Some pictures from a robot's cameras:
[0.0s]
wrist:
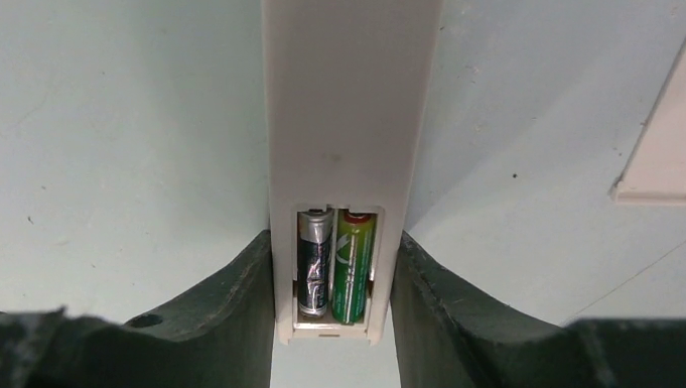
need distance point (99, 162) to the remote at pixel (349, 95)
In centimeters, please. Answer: 8.6 cm
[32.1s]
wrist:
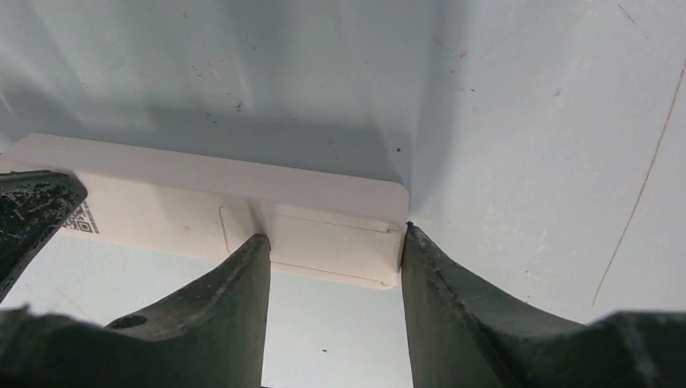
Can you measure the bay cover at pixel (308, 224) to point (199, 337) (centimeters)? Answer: 6.3 cm
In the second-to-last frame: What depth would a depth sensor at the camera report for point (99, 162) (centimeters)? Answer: 13.2 cm
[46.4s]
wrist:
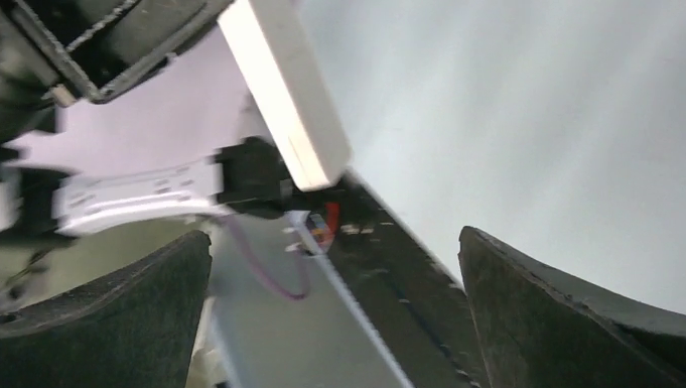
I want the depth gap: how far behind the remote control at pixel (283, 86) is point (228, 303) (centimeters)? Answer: 64.0 cm
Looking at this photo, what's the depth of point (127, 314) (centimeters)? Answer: 8.9 cm
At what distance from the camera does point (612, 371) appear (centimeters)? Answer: 6.8 cm
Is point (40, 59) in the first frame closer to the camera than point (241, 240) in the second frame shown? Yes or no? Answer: yes
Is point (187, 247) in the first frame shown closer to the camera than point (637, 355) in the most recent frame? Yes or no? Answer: no
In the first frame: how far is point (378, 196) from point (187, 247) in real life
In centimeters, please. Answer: 7.8 cm
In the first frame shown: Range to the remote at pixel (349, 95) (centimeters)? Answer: 9.4 cm
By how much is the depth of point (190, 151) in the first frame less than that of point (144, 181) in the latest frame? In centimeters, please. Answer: 36.0 cm
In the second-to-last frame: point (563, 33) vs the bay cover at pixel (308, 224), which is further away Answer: the bay cover at pixel (308, 224)
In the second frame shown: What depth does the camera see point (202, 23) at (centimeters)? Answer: 10.9 cm
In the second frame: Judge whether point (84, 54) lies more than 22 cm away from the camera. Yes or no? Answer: no
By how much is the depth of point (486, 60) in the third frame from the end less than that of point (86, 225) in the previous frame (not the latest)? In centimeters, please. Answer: 3.3 cm
